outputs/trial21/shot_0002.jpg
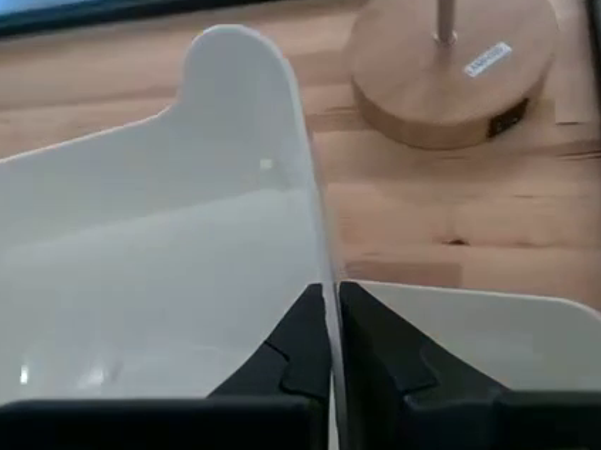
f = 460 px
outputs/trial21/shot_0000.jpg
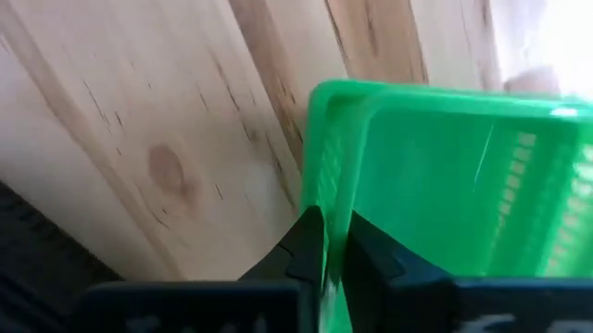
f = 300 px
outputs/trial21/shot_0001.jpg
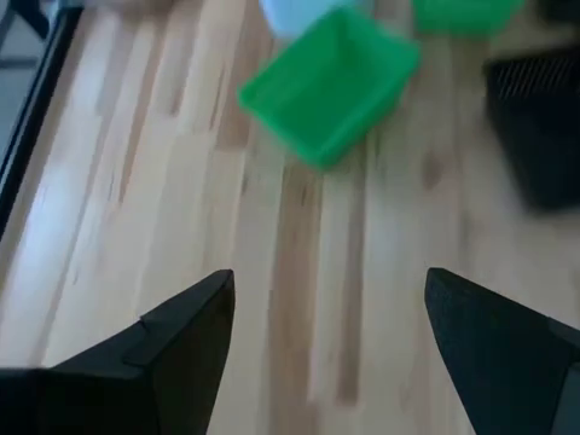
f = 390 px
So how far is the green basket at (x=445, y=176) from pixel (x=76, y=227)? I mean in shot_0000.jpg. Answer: The distance is about 207mm.
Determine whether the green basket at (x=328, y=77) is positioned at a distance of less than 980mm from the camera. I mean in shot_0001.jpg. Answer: Yes
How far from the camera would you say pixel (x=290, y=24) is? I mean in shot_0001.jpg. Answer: 461mm.
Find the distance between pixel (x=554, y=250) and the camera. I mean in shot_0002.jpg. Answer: Its depth is about 287mm.
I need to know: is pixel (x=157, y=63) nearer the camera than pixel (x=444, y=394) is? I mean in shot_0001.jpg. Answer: No
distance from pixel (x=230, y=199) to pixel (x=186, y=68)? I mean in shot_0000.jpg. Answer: About 73mm apart.
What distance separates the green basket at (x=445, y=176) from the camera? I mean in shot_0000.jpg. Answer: Close to 172mm.
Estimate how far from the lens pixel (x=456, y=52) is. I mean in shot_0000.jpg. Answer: That's 170mm.
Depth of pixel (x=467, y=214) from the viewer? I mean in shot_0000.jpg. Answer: Close to 180mm.
